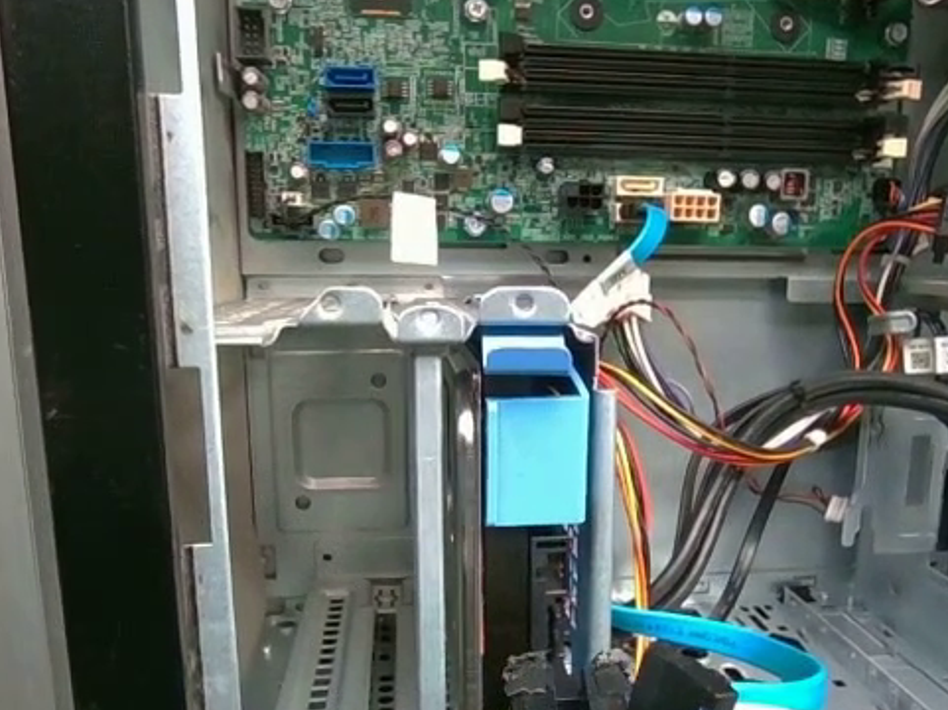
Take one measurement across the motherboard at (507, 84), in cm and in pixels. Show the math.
Real span ≈ 23.8 cm
Edge pixels: (236, 82), (907, 89)
Span in pixels = √((907 - 236)² + (89 - 82)²) = 671 px
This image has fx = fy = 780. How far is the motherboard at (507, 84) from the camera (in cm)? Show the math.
Depth = focal length × real span / span in pixels = 780 × 23.8 / 671 = 27.7 cm
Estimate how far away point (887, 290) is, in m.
0.294
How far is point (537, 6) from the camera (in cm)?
27.4
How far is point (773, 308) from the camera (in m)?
0.320
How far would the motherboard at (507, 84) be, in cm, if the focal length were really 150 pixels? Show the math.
Depth = focal length × real span / span in pixels = 150 × 23.8 / 671 = 5.3 cm
